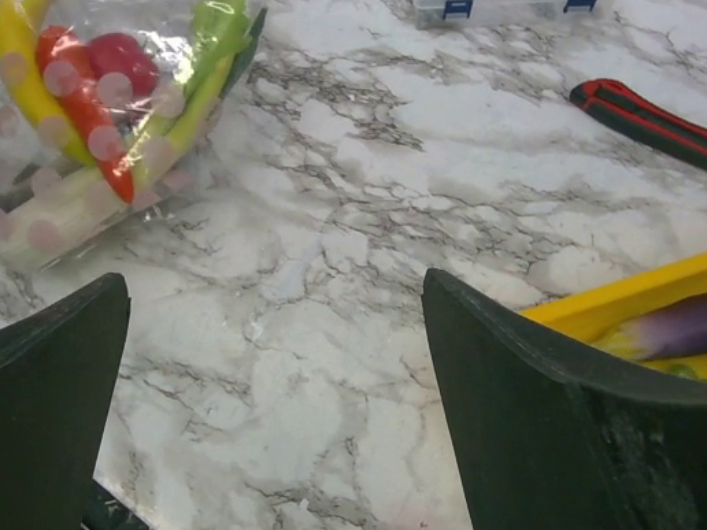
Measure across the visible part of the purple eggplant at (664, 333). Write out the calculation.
Real size ~ 3.3 cm
Edge pixels: (660, 309), (668, 357)
Size in the image = sqrt((668 - 660)**2 + (357 - 309)**2) = 49 px
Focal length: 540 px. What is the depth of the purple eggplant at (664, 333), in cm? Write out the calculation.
Distance = focal length * real size / size in the image = 540 * 3.3 / 49 = 36.4 cm
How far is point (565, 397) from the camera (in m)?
0.07
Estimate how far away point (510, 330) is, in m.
0.10
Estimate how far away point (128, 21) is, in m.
0.43
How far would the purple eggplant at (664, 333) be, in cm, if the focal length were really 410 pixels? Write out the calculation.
Distance = focal length * real size / size in the image = 410 * 3.3 / 49 = 27.6 cm
